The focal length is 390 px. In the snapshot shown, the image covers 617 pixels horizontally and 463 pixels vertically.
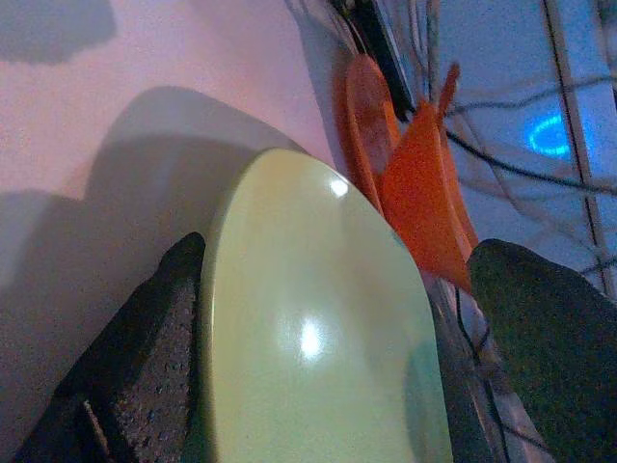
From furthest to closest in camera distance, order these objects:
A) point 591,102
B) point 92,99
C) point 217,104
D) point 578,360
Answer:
point 591,102 > point 217,104 > point 92,99 > point 578,360

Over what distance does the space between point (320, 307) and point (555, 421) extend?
0.08 m

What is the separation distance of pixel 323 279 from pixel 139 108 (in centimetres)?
8.2

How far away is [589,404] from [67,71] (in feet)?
0.39

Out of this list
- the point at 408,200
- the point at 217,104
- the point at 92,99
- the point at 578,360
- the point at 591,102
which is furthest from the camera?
the point at 591,102

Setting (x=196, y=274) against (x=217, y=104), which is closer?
(x=196, y=274)

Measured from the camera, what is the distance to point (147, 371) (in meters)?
0.06

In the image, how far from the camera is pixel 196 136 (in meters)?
0.12

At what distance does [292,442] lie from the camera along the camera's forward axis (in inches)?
4.12

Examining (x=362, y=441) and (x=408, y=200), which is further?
(x=408, y=200)

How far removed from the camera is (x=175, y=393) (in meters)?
0.07

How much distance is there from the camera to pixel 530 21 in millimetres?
423

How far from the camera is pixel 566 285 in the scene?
0.07m

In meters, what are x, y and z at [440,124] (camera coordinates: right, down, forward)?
(0.086, -0.071, 0.261)

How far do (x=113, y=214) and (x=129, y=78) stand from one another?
3.9 centimetres

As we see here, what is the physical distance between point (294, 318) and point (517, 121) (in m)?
0.45

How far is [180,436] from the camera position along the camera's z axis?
0.07 meters

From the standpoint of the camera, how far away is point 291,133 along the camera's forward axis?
0.613 feet

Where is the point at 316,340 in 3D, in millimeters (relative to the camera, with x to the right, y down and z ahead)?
(2, 36, 131)

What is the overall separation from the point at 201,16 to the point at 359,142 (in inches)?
5.35

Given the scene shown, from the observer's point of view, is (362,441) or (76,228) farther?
(362,441)

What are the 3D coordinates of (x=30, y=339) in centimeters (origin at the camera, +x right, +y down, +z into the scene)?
(-4.8, 1.8, 6.7)

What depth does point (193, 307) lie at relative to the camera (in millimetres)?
77
